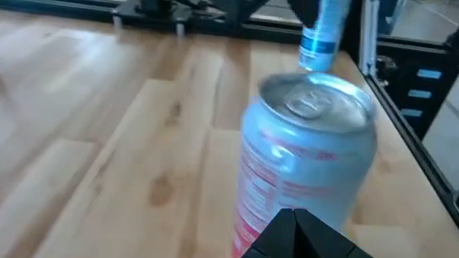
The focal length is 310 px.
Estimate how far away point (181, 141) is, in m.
0.30
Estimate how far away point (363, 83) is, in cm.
47.1
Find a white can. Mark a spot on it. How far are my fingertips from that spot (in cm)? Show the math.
Where the fingertips would meet: pixel (295, 223), depth: about 11.0 cm
White can: pixel (307, 154), depth: about 12.5 cm
Forward = object depth - fingertip depth = 12.5 - 11.0 = 1.5 cm
Right of the fingertips: about 0.7 cm
Down from the fingertips: about -2.5 cm
Straight-line distance = sqrt(forward^2 + right^2 + down^2) = sqrt(1.5^2 + 0.7^2 + (-2.5)^2) = 3.0 cm
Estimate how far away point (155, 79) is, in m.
0.40
